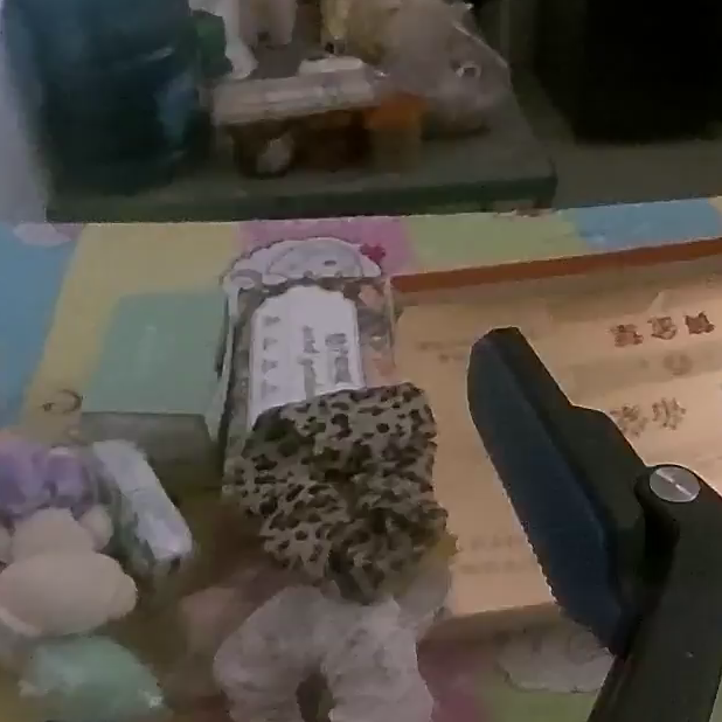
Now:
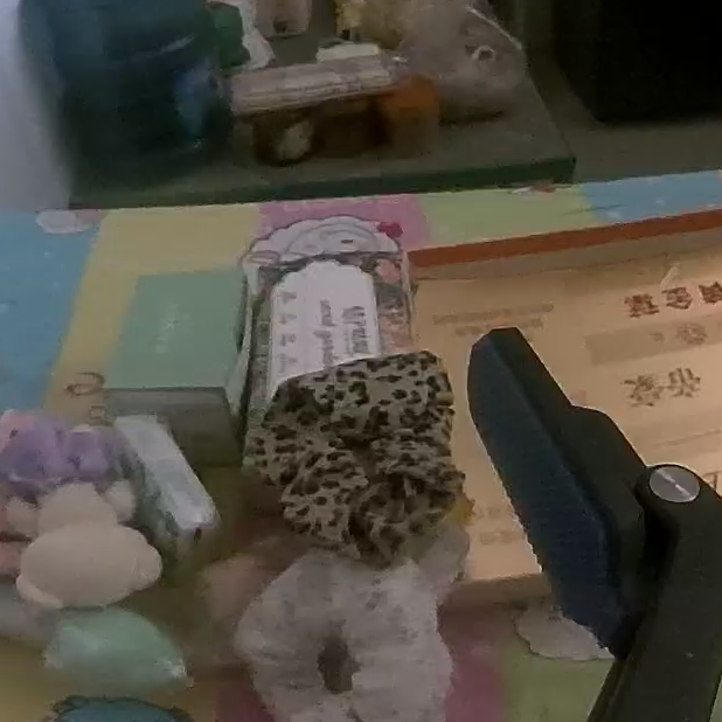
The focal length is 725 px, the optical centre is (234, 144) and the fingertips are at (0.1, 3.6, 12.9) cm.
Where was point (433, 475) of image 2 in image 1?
[416, 512]
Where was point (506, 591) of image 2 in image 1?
[488, 624]
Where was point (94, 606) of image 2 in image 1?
[70, 634]
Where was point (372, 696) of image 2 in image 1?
out of view
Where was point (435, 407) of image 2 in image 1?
[418, 441]
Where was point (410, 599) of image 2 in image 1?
[392, 638]
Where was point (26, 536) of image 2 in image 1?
[1, 561]
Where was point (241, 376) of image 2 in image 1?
[220, 402]
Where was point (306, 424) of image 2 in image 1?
[287, 455]
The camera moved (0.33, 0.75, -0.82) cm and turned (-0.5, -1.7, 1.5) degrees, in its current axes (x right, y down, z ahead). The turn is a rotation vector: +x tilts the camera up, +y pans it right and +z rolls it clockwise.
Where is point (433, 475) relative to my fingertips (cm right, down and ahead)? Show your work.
Same point in image 1: (416, 512)
Lens distortion: too large to triangulate
Estimated depth ≈ 24.3 cm
Right of the camera ≈ 7.4 cm
Down from the camera ≈ 12.4 cm
Offset = (right, down, depth) − fingertips = (7.4, 12.4, 24.3) − (0.1, 3.6, 12.9) = (7.3, 8.8, 11.4) cm
Between the fingers? no
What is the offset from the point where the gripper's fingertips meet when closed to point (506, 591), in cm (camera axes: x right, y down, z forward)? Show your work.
Same point in image 1: (488, 624)
Lens distortion: too large to triangulate
Estimated depth ≈ 25.2 cm
Right of the camera ≈ 11.7 cm
Down from the camera ≈ 19.3 cm
Offset = (right, down, depth) − fingertips = (11.7, 19.3, 25.2) − (0.1, 3.6, 12.9) = (11.6, 15.7, 12.3) cm
Between the fingers? no
